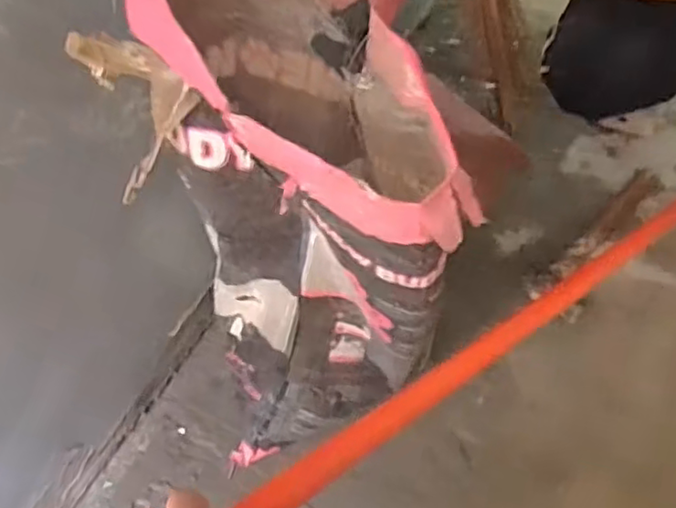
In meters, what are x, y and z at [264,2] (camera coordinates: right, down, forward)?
(-0.064, -0.216, 0.568)

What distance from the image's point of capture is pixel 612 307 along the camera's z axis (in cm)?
89.6

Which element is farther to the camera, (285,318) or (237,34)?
(285,318)

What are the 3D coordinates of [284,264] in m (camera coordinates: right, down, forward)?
(-0.057, 0.012, 0.672)

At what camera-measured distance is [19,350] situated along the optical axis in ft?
2.01

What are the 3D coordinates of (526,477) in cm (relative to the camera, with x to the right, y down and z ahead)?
(22.8, 27.1, 76.2)

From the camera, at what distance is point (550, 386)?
833mm

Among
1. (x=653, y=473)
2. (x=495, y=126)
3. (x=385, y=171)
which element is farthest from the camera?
(x=495, y=126)

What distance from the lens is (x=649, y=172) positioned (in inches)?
39.96

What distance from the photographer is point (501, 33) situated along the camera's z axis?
0.99 meters

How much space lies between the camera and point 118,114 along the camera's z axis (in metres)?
0.64

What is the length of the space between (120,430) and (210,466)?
0.12 metres

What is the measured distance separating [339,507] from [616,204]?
635 millimetres

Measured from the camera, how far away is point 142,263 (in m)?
0.73

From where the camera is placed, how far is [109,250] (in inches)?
26.73

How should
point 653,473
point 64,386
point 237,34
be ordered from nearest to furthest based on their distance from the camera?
1. point 237,34
2. point 64,386
3. point 653,473

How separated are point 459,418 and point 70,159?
54.0 centimetres

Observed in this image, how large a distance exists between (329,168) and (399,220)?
2.03 inches

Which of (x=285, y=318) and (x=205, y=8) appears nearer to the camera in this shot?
(x=205, y=8)

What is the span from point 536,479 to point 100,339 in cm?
54.0

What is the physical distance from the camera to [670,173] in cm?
104.1

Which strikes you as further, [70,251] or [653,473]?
[653,473]

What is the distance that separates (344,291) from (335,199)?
0.30 m
